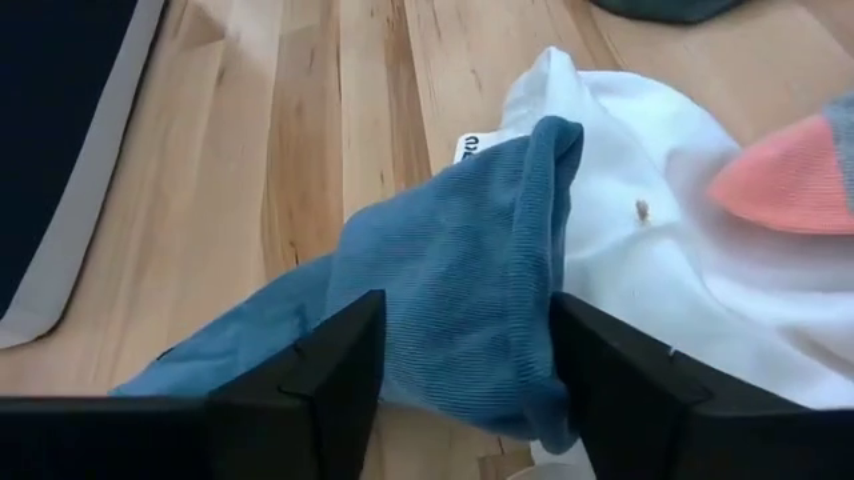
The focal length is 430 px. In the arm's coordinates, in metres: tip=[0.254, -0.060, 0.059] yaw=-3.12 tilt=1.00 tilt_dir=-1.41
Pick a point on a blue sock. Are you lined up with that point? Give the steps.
Blue sock: at (454, 288)
Spot straight below the gripper: (470, 319)
Gap right in the picture ≈ -0.002 m
Gap up in the picture ≈ 0.002 m
Picture right, in the arm's axes = (cos(yaw), sin(yaw)) = (cos(-3.12), sin(-3.12)) = (-1.000, -0.022)
Picture up, in the arm's axes = (-sin(yaw), cos(yaw)) = (0.022, -1.000)
Move = gap right × picture right + gap up × picture up = -0.002 × (-1.000, -0.022) + 0.002 × (0.022, -1.000) = (0.002, -0.002) m
Goal = tip + move = (0.254, -0.060) + (0.002, -0.002) = (0.256, -0.062) m
Distance to move = √(0.002² + (-0.002)²) = 0.003 m
Lined up (within 0.02 m)? 0.003 < 0.02, so yes
